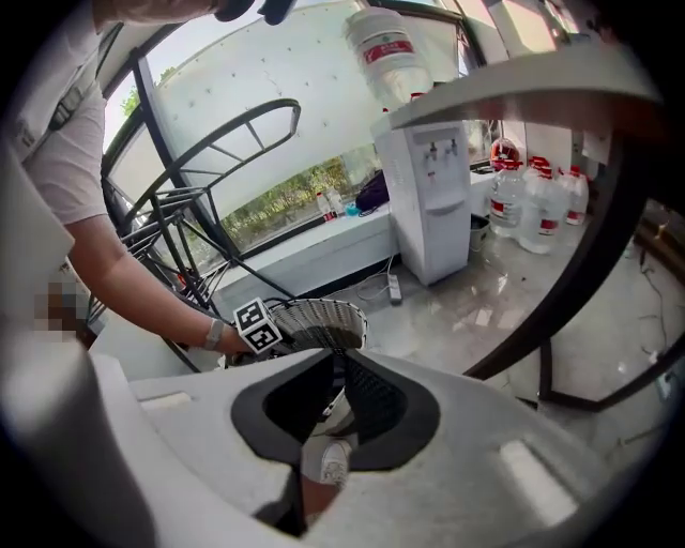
Straight-line distance, the surface at (x=343, y=207) to the surface at (x=359, y=165)? I need it in inches. Roughly is fine. Spell it out.
fourteen inches

I'm trying to tell which is farther from the camera, the surface at (x=439, y=254) or the surface at (x=400, y=264).
the surface at (x=400, y=264)

Looking at this photo, would you say the surface at (x=359, y=165) is nearer to the camera than the surface at (x=420, y=256)?
no

Which one is less deep in the scene, the surface at (x=328, y=155) or the surface at (x=485, y=237)?
the surface at (x=485, y=237)

camera to the surface at (x=343, y=207) distance pls
I need it in inches. Roughly is fine. Spell it out.
forty inches

Could you work out the distance between the surface at (x=420, y=256) and the surface at (x=485, y=237)? I need it in inches. Roughly is fine. Spell it out.
eighteen inches

